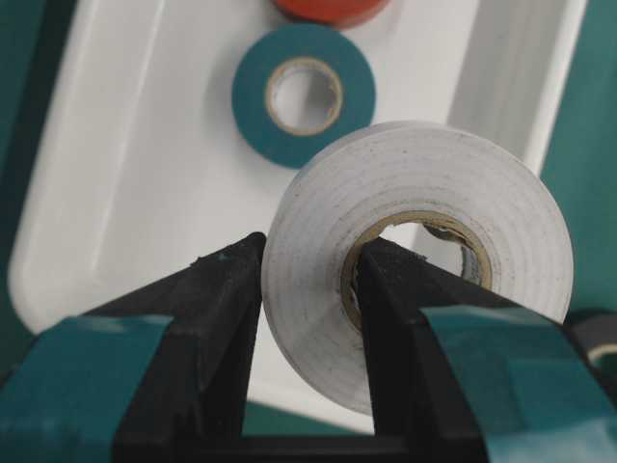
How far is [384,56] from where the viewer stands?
1.054 feet

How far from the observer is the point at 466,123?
321mm

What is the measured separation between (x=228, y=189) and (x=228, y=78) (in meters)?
0.059

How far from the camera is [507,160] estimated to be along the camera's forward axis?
0.138 m

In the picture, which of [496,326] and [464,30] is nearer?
[496,326]

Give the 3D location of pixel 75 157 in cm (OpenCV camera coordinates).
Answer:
(-10.9, -3.4, 29.9)

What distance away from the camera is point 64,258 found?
31.0 cm

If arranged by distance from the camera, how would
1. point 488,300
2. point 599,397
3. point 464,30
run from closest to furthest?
point 599,397 < point 488,300 < point 464,30

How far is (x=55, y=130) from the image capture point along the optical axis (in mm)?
284

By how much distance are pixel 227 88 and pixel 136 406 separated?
0.264m

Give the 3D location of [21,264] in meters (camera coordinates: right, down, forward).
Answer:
(-0.131, 0.018, 0.289)

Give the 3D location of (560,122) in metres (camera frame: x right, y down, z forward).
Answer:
(0.137, -0.054, 0.320)

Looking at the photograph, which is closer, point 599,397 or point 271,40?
point 599,397

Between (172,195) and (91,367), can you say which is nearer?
(91,367)

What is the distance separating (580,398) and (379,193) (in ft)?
0.242

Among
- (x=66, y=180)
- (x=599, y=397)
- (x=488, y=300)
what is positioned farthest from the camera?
(x=66, y=180)

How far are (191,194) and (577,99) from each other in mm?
209

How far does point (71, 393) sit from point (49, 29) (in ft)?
0.964

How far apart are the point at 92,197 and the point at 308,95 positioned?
12.4 centimetres

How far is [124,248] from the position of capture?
32.7cm

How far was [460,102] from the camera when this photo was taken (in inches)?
12.62

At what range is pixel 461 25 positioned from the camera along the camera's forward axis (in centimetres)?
32.0

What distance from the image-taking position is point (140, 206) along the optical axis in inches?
12.84
